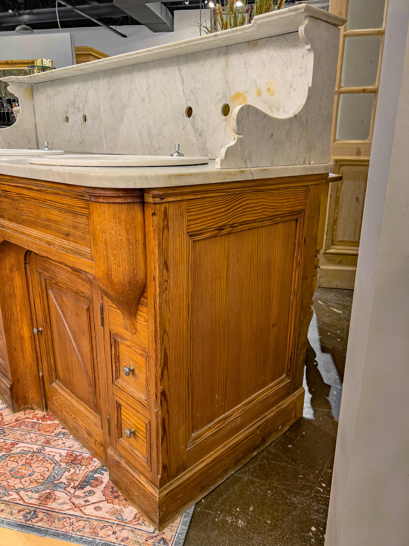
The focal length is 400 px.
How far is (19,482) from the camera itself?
142 centimetres

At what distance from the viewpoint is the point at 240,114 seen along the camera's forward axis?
1.09 meters

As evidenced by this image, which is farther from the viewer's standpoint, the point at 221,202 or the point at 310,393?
the point at 310,393

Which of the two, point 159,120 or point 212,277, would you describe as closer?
point 212,277

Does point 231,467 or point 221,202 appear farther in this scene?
point 231,467

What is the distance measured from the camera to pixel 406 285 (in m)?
0.54

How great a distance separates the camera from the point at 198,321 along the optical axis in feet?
3.96

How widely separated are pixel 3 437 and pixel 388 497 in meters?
1.54

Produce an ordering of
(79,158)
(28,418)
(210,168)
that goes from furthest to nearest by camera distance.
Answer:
(28,418)
(79,158)
(210,168)

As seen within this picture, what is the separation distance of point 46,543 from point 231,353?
79 centimetres

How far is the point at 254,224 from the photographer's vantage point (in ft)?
4.19

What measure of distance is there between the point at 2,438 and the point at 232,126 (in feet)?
4.98

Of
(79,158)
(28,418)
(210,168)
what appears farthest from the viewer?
(28,418)

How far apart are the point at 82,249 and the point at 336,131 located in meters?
2.78

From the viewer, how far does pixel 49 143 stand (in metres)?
2.73

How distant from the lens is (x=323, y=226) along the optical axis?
7.45 feet

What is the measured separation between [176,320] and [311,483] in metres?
0.84

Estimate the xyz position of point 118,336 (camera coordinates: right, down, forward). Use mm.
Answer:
(-265, 196, 1221)

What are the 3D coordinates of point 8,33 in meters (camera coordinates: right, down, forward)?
(-4.25, -5.19, 8.61)

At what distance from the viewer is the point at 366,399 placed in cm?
60

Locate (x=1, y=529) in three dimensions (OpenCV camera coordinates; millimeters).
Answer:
(-634, 798, 1239)

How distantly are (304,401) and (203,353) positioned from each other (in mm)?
883

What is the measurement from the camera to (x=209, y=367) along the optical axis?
50.9 inches
